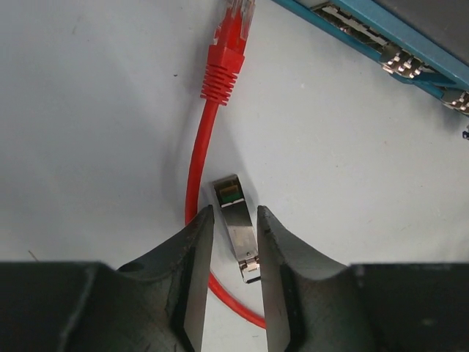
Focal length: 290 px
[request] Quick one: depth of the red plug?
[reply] 11.3 cm
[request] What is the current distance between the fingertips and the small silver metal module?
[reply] 0.7 cm
